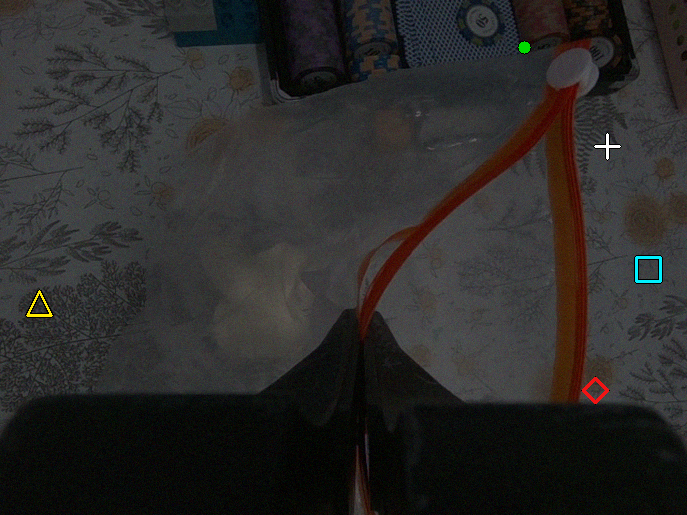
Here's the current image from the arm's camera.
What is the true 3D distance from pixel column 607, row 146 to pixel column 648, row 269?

114 mm

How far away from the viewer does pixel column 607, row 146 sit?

394 mm

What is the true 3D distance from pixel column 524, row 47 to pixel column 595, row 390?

283 mm

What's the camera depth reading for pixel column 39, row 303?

318 mm

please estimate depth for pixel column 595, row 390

362 mm

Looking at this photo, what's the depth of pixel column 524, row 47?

364 mm

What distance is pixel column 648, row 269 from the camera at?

383 mm

